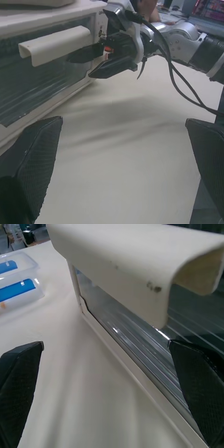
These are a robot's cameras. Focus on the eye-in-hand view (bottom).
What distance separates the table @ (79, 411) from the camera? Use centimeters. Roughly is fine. I'd say 19 centimeters.
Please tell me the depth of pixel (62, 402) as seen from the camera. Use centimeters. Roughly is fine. Maybe 20 centimeters.
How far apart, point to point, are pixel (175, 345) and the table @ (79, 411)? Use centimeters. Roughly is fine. My estimate is 13 centimeters.
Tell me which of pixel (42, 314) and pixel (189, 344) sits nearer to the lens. Pixel (189, 344) is the nearer one.
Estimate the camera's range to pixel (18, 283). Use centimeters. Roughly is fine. Depth: 32 centimeters.
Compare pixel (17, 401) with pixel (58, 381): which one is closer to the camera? Pixel (17, 401) is nearer the lens.
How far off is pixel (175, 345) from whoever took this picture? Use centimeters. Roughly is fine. About 10 centimeters from the camera.
